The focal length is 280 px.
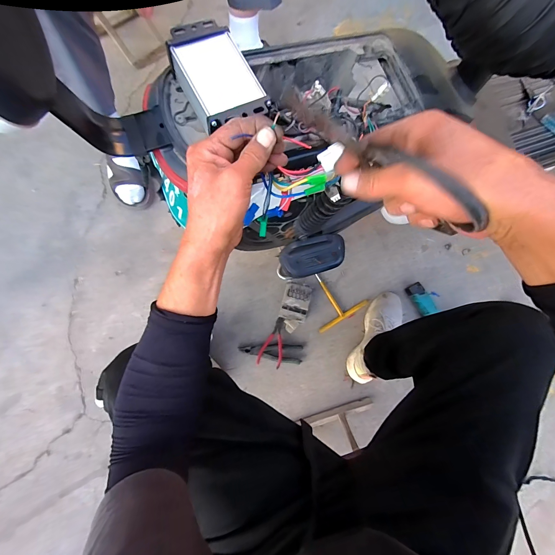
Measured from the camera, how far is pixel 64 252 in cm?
89.7

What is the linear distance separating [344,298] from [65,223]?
918 millimetres

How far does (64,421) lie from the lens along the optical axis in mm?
784

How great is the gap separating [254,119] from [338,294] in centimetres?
70.0

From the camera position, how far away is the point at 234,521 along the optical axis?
369 mm

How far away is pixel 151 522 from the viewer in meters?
0.214

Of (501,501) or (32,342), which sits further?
(32,342)

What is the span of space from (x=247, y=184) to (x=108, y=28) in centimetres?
115.7

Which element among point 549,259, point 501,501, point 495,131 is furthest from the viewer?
point 495,131

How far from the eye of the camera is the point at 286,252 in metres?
0.645

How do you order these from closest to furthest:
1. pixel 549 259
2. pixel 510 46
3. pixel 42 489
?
pixel 549 259, pixel 510 46, pixel 42 489

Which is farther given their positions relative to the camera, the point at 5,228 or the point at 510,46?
the point at 5,228

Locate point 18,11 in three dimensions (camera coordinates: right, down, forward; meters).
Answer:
(-0.182, -0.187, 0.200)

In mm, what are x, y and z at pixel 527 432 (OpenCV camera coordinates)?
(327, 203, 373)

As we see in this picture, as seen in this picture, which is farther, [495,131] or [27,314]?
[27,314]

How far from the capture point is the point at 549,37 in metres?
0.251

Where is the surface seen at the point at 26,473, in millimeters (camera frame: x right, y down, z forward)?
(-655, 511, 742)

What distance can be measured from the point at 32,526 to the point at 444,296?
126.0cm

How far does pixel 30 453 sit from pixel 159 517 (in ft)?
2.719

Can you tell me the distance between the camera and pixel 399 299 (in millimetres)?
871

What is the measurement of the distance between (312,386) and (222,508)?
49.3 cm

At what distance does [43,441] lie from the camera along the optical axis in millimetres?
768

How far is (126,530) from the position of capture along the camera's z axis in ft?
0.679
